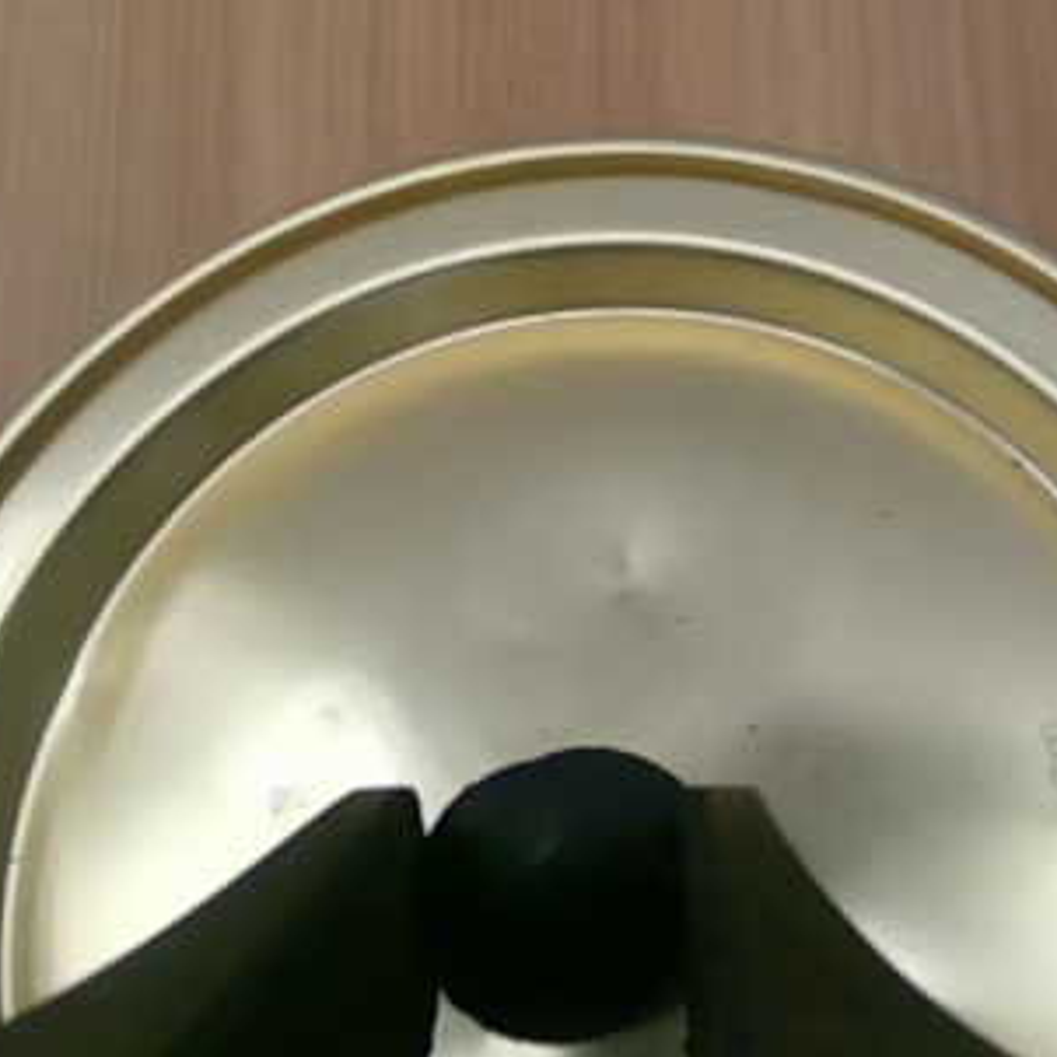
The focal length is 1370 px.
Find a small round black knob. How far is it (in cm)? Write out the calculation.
Pixel: (561, 904)
Opposite edges: (558, 754), (558, 1044)
Apparent size = 1044 - 754 = 290 px
True size ≈ 2.5 cm
Distance = focal length * true size / apparent size = 1370 * 2.5 / 290 = 11.8 cm
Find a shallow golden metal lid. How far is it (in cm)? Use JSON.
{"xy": [712, 537], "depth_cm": 14.8}
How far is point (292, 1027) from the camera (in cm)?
8.9
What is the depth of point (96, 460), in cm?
14.3
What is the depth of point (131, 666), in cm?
14.6
